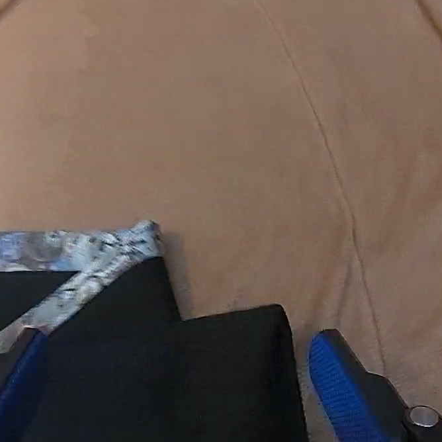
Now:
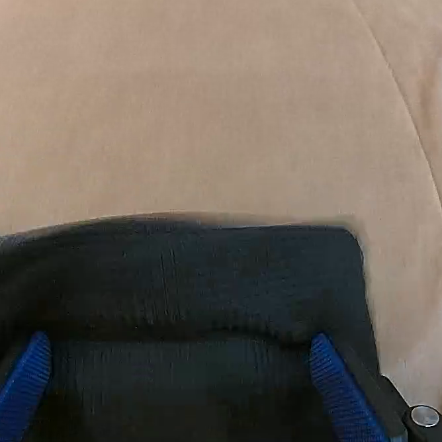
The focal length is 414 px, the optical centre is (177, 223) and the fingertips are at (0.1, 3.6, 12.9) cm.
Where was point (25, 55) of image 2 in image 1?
[43, 126]
